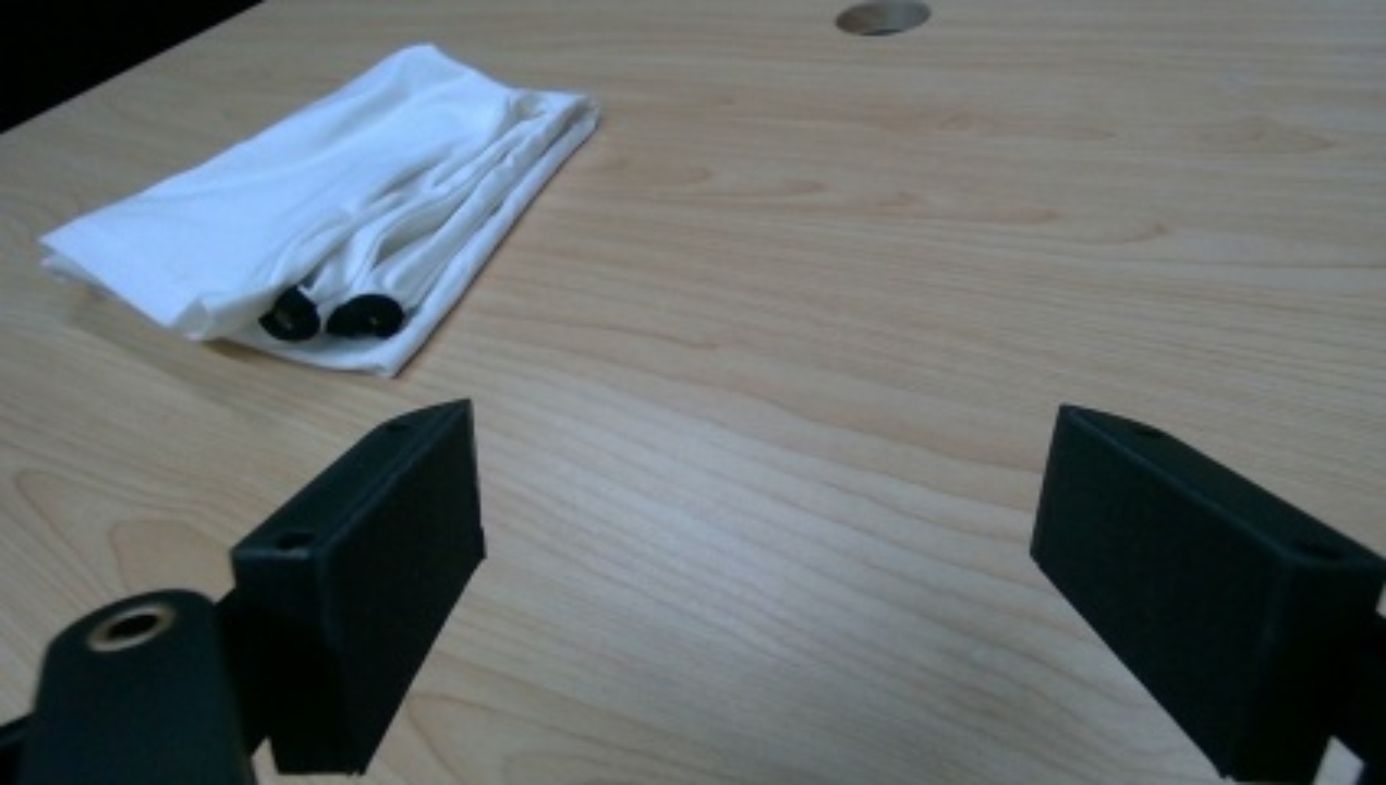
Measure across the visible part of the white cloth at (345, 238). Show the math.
True size: about 20.2 cm
Endpoints: (172, 329), (596, 109)
Apparent size = sqrt((596 - 172)^2 + (329 - 109)^2) = 478 px
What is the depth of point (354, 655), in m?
0.07
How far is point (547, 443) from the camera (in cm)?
21.2
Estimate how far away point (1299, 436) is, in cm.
17.3
